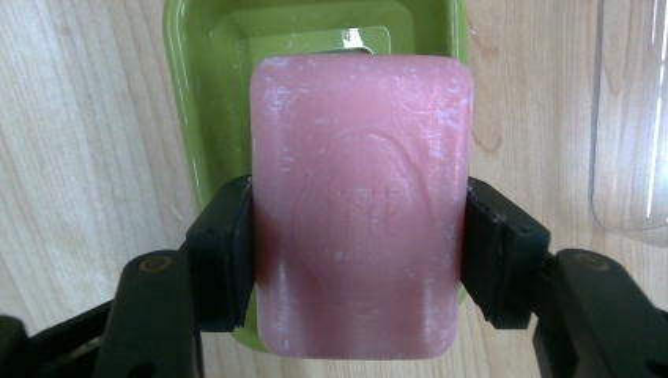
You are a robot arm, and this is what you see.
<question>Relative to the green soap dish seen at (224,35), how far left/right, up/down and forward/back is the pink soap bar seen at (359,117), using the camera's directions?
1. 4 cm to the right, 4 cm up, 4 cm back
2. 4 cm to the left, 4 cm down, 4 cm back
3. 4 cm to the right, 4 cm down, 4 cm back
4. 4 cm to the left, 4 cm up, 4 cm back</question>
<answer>3. 4 cm to the right, 4 cm down, 4 cm back</answer>
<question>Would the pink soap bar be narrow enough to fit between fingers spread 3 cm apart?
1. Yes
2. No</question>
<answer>2. No</answer>
